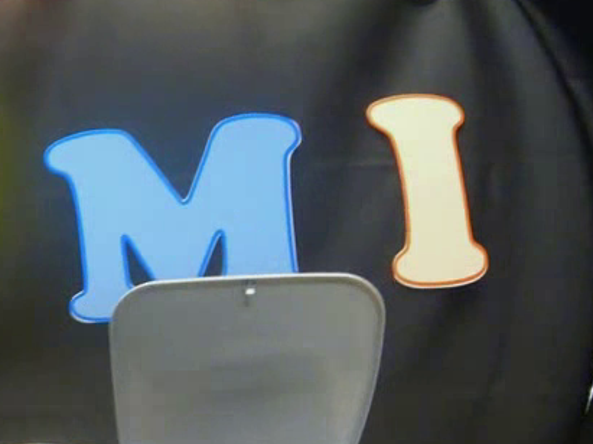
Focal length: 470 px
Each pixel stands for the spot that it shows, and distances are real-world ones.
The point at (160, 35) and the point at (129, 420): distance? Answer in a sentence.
The segment joining the point at (160, 35) and the point at (129, 420) has a length of 0.563 m.
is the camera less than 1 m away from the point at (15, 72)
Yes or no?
Yes.
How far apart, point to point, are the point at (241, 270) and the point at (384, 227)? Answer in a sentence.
In the real scene, the point at (241, 270) and the point at (384, 227) are separated by 0.216 m, point to point.
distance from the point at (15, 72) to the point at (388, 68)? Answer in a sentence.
The point at (15, 72) and the point at (388, 68) are 0.550 m apart.
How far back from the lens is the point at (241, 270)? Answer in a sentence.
Along the camera's viewing axis, the point at (241, 270) is 0.600 m out.
